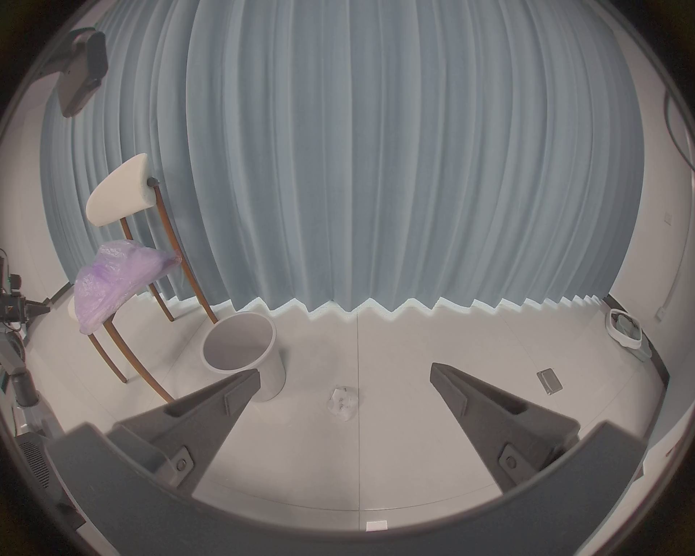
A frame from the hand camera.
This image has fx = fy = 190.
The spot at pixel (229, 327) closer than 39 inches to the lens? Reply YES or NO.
YES
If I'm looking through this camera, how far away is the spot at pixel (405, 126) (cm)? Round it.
47 centimetres
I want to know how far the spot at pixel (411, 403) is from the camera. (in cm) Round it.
55 centimetres
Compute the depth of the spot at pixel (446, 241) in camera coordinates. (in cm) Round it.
69 centimetres
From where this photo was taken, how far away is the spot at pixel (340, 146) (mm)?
520 millimetres
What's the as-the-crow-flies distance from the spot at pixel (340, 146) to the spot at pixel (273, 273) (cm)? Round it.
58 centimetres
